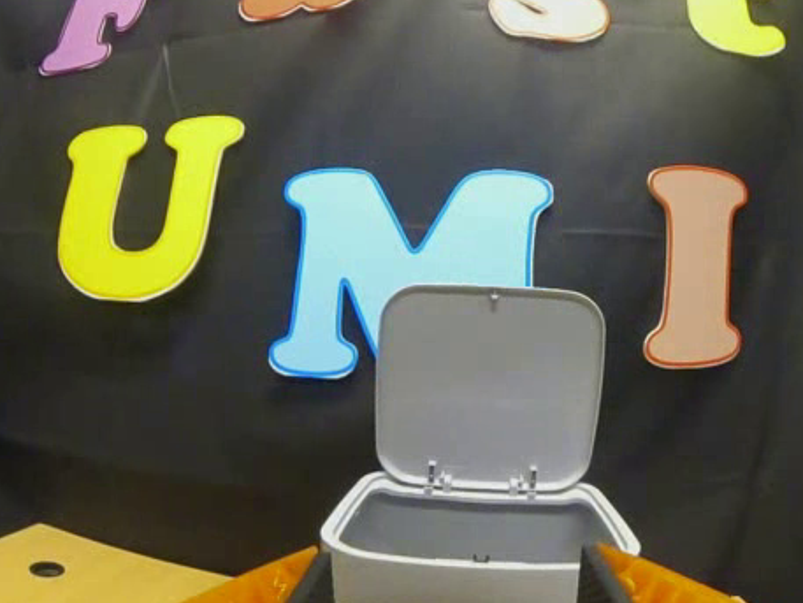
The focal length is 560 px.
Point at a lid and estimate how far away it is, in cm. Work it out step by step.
Position in the image: (492, 350)
Opposite edges: (377, 383), (600, 394)
Apparent size = √((600 − 377)² + (394 − 383)²) = 223 px
Real size ≈ 19.1 cm
Depth = focal length × real size / apparent size = 560 × 19.1 / 223 = 48.0 cm
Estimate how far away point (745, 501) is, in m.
0.693
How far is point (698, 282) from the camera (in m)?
0.680
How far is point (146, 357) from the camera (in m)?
0.685
